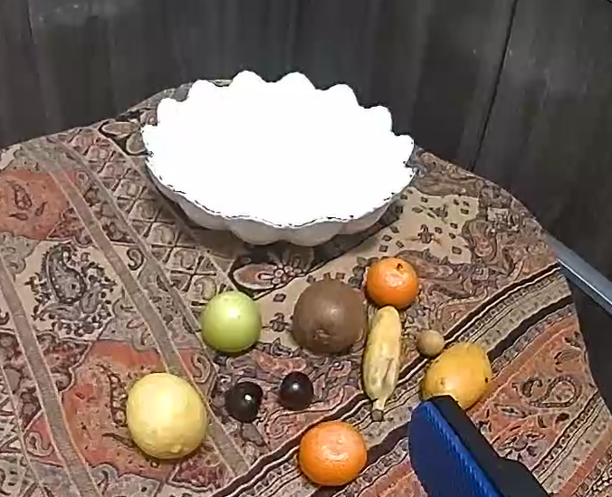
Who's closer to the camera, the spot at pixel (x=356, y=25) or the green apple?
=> the green apple
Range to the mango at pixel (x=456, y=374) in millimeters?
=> 414 millimeters
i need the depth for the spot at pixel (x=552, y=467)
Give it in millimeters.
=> 369 millimeters
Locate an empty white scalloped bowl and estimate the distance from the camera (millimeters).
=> (x=278, y=170), 627 millimeters
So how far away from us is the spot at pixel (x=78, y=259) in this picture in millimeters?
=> 490 millimeters
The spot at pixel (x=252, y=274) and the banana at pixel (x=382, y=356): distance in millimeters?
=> 151 millimeters
